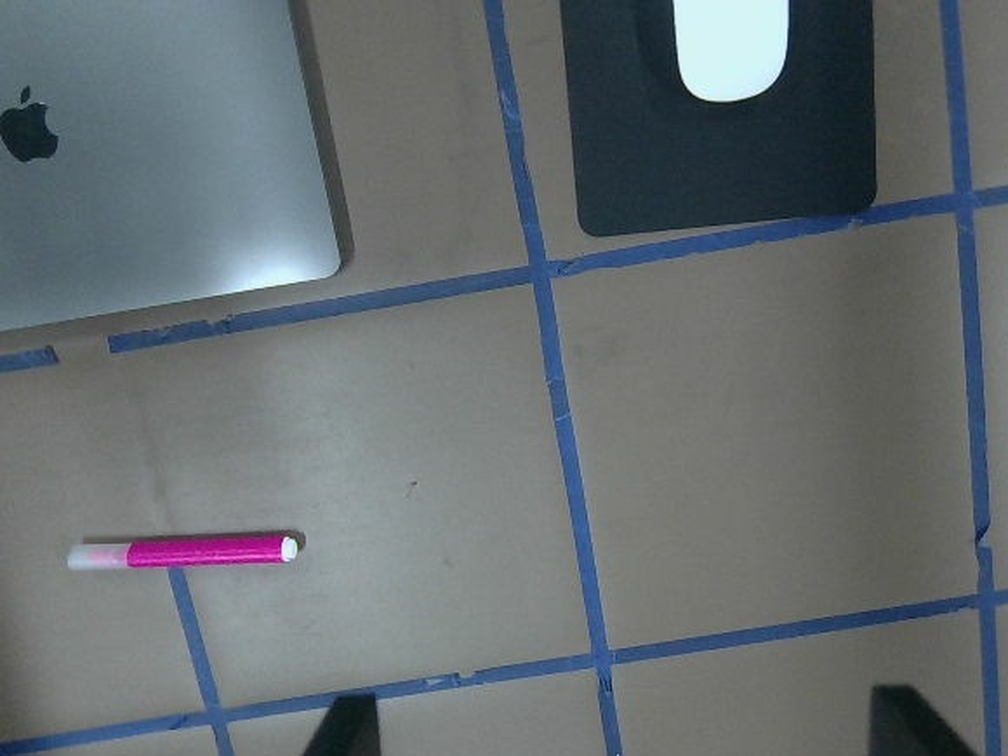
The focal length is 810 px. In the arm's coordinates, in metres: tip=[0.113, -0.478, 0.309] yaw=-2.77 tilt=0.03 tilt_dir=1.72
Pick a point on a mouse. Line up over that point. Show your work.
Mouse: pixel (732, 42)
Spot straight below the gripper: (584, 442)
Error right in the image ~ 0.079 m
Error up in the image ~ 0.212 m
Image right, in the arm's axes = (cos(yaw), sin(yaw)) = (cos(-2.77), sin(-2.77)) = (-0.932, -0.363)
Image up, in the arm's axes = (-sin(yaw), cos(yaw)) = (0.363, -0.932)
Move = error right * image right + error up * image up = 0.079 * (-0.932, -0.363) + 0.212 * (0.363, -0.932) = (0.003, -0.226) m
Target = tip + move = (0.113, -0.478) + (0.003, -0.226) = (0.116, -0.704) m
Distance to move = sqrt(0.003**2 + (-0.226)**2) = 0.226 m
Already lined up (within 0.02 m)? 0.226 >= 0.02, so no
